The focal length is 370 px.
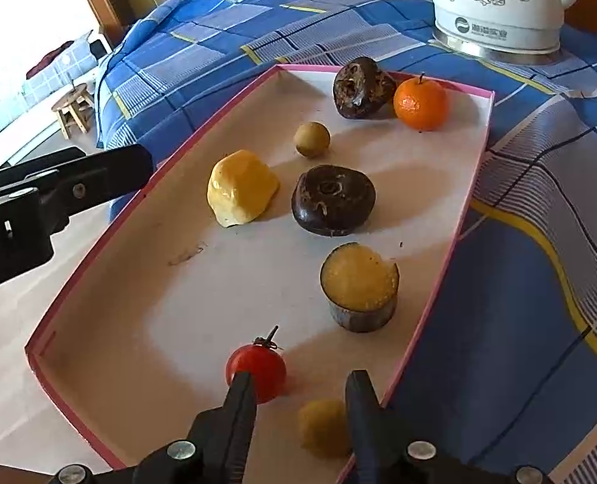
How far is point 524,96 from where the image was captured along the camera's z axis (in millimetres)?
250

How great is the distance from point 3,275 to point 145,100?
0.40 metres

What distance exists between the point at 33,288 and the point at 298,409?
1.37m

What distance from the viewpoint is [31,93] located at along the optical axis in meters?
1.58

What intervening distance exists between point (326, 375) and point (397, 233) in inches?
3.37

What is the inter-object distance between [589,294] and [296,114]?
0.25 m

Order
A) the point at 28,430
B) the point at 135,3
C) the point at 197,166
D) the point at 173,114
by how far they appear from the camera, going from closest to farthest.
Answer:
the point at 197,166
the point at 173,114
the point at 28,430
the point at 135,3

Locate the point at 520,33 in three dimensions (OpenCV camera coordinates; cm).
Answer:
(21.4, -21.3, 27.0)

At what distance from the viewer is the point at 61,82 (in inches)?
64.24

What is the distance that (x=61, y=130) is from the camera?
1.70m

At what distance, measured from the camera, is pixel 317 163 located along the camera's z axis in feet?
0.80

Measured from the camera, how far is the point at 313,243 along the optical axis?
0.20m

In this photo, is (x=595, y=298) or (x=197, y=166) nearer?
(x=595, y=298)

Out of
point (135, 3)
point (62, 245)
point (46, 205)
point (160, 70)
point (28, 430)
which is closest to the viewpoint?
point (46, 205)

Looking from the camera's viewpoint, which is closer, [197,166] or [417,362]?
[417,362]

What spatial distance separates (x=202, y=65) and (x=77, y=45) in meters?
1.92

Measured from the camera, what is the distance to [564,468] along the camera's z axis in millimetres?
103

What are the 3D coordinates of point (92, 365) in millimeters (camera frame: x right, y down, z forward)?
(-122, 70, 183)

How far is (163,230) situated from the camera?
239 mm

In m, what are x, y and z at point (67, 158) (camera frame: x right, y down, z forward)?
(-0.113, -0.044, 0.153)

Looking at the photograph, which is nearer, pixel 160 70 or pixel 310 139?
pixel 310 139

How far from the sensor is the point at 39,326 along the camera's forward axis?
178 mm

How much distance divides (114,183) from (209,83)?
28.9 cm
